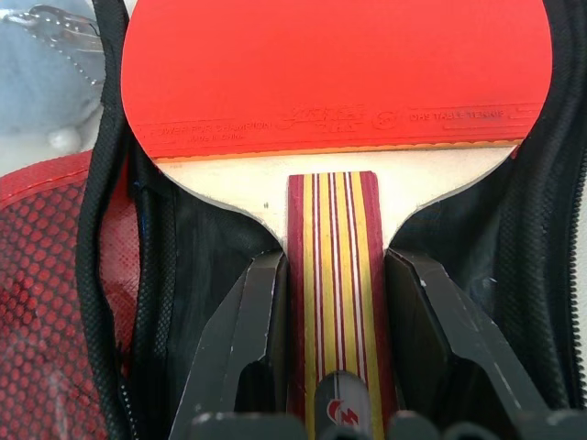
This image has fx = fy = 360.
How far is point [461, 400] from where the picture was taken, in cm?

6.1 centimeters

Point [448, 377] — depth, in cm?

6.0 centimeters

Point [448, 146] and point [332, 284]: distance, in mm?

53 millimeters

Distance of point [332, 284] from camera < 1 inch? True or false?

false

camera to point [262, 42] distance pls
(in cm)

11.3 centimeters

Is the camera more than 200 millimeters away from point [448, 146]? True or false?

false

